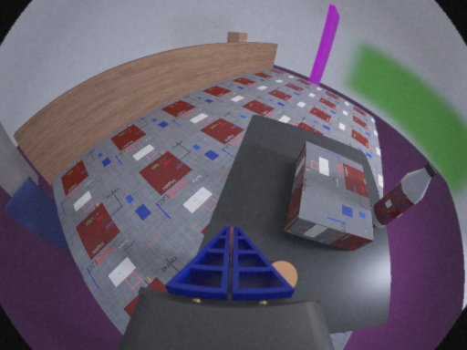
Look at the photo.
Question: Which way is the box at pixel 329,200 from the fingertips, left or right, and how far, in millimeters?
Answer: Right by 152 millimeters

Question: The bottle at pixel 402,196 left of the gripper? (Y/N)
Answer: N

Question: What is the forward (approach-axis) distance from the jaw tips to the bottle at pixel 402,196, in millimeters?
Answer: About 60 millimeters

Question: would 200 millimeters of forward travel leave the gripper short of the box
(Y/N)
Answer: N

